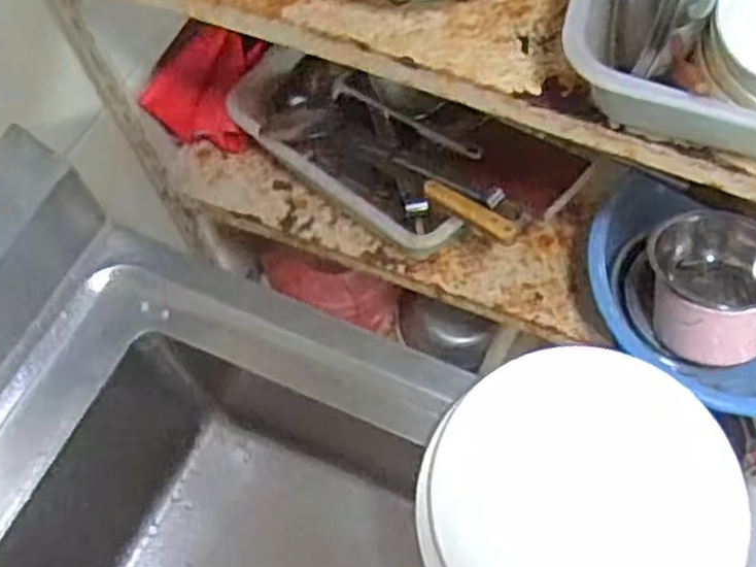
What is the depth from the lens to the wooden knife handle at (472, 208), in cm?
88.4
